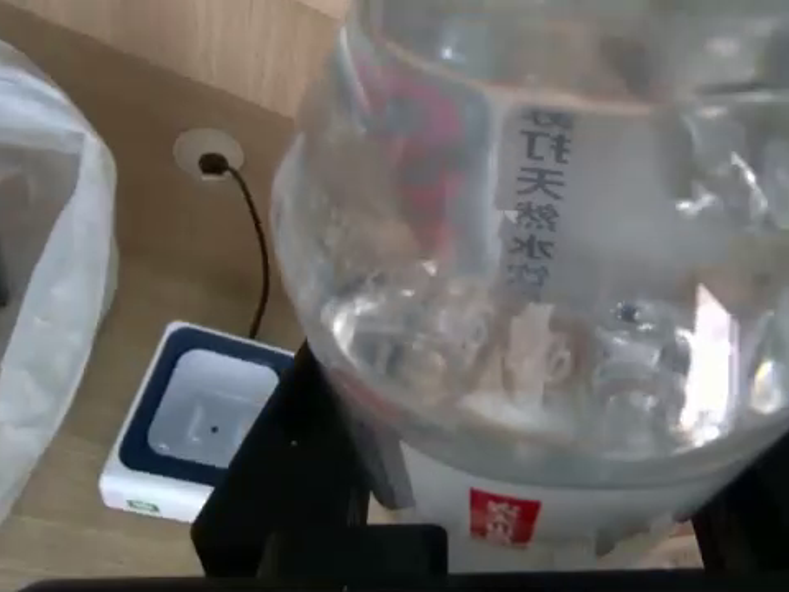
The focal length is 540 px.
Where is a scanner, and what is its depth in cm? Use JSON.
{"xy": [194, 420], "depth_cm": 34.5}
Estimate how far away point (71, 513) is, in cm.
32.5
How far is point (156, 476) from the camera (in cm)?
32.3
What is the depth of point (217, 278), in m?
0.436
